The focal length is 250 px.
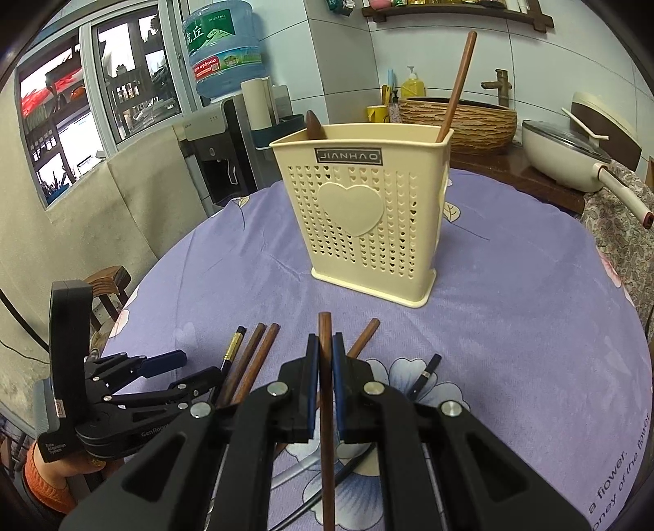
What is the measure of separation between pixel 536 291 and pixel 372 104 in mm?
991

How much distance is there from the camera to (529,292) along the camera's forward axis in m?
0.202

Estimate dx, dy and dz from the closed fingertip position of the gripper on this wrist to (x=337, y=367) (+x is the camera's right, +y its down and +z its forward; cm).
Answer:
(0.3, -0.2, -3.7)

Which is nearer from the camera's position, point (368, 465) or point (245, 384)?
point (368, 465)

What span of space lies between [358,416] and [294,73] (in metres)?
0.954

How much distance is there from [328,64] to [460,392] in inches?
36.48

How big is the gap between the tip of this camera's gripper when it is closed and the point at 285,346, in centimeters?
10.6

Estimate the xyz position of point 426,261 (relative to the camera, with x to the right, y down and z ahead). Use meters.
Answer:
(0.081, -0.013, 0.194)

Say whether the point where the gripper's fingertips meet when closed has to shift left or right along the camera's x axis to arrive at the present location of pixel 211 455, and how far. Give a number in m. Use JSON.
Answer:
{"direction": "left", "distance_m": 0.034}

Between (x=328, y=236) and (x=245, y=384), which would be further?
(x=328, y=236)

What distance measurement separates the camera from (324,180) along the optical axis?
0.186m

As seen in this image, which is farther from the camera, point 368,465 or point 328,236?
point 328,236

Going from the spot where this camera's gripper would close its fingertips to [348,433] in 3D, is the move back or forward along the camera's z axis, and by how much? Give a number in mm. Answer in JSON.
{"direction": "back", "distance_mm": 64}

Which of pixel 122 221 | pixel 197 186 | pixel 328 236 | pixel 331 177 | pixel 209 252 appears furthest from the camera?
pixel 197 186

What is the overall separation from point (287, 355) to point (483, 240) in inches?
10.75

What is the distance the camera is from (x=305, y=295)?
10.49 inches

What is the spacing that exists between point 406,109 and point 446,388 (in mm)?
700

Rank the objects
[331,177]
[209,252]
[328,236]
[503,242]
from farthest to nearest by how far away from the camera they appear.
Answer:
[209,252], [503,242], [328,236], [331,177]

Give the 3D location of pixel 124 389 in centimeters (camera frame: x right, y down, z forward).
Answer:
(-23.7, 13.3, 20.0)

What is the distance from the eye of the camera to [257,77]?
64.8 centimetres

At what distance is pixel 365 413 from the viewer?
0.232ft

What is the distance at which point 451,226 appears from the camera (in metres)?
0.311

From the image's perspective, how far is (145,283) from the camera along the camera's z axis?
347mm

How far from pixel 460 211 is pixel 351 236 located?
0.749ft

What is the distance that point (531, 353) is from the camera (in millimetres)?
157

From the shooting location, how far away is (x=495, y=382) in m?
0.153

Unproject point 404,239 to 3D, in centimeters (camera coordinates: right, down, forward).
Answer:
(6.0, -2.9, 18.7)
